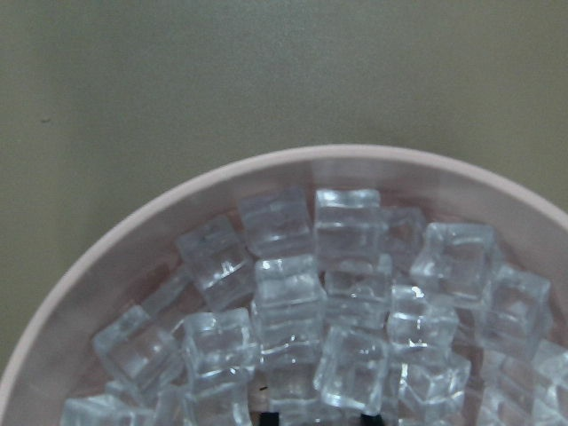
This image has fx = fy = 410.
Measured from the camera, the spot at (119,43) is 20.7 cm away.
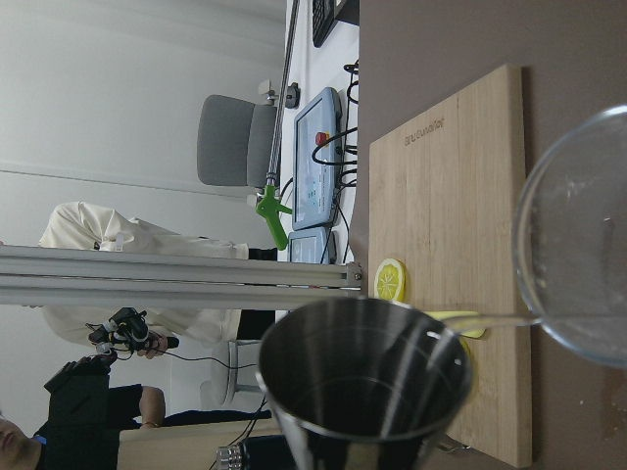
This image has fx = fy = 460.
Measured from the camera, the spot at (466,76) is 45.8 cm away.
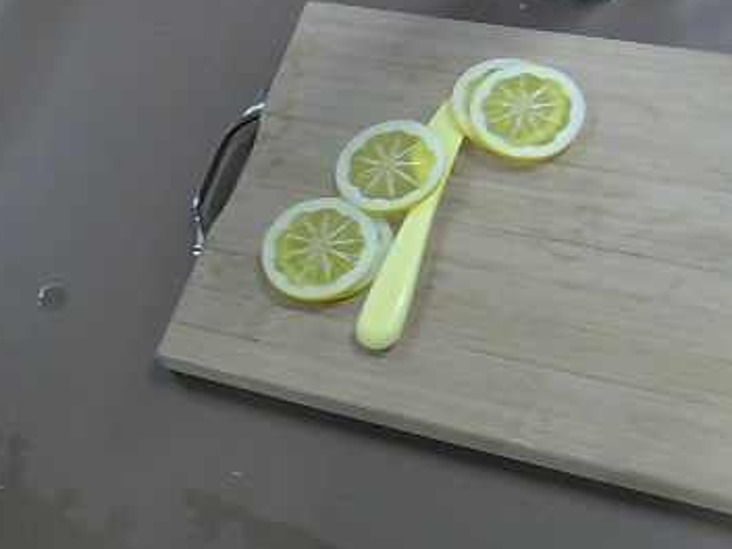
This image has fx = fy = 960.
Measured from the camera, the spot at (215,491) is 45.0 cm away.
